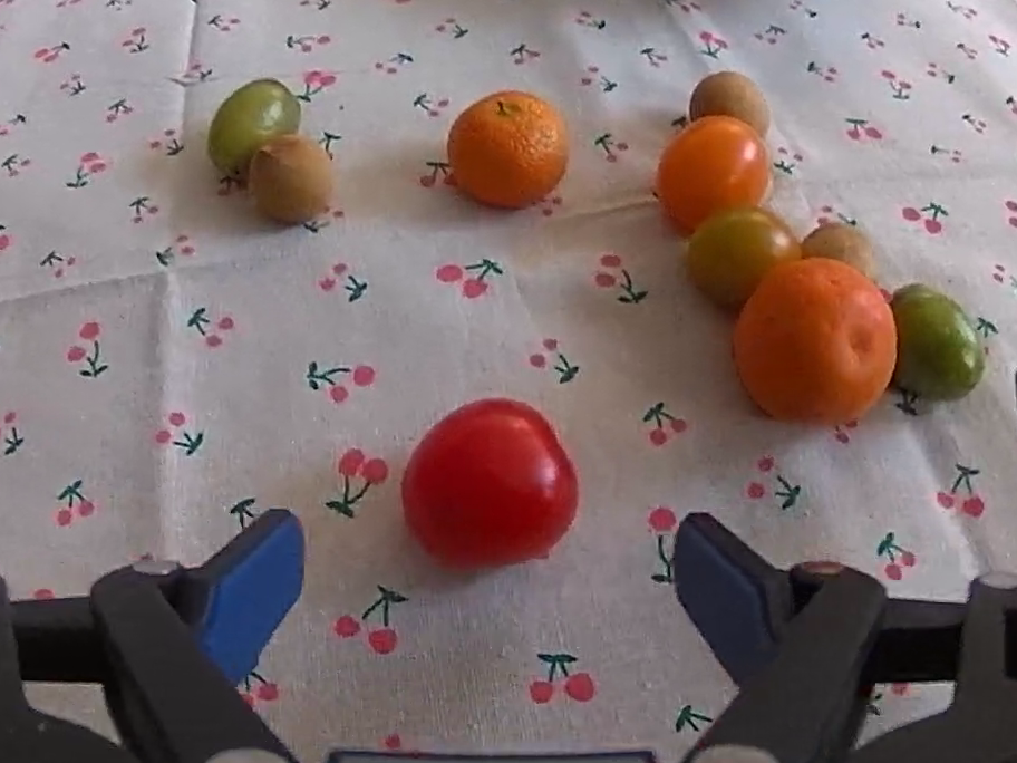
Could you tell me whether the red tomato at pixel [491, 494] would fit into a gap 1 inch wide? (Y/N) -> N
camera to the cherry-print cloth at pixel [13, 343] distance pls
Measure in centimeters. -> 22.1 centimeters
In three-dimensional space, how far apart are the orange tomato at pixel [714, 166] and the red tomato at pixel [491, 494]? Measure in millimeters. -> 120 millimeters
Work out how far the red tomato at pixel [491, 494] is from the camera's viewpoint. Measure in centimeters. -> 17.2 centimeters
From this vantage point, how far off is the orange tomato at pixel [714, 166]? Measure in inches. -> 9.1 inches
